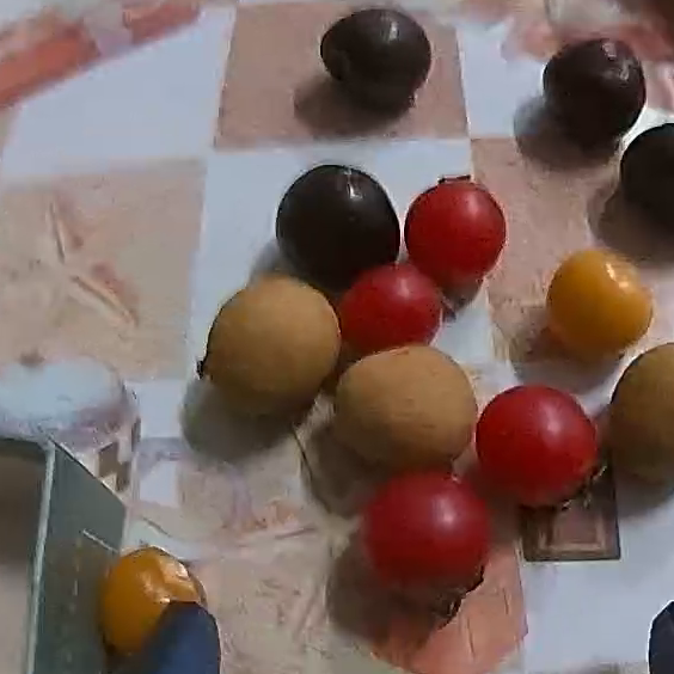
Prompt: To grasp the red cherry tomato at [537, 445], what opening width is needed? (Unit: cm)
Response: Roughly 2 centimetres.

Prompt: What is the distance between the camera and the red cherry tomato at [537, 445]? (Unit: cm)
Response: Roughly 13 centimetres.

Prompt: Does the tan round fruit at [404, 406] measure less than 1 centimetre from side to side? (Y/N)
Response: N.

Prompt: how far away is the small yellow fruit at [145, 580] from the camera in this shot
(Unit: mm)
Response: Roughly 121 millimetres.

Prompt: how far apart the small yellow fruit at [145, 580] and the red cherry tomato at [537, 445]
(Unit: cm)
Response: Roughly 7 centimetres.

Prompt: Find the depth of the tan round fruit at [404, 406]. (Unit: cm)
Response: Roughly 13 centimetres.

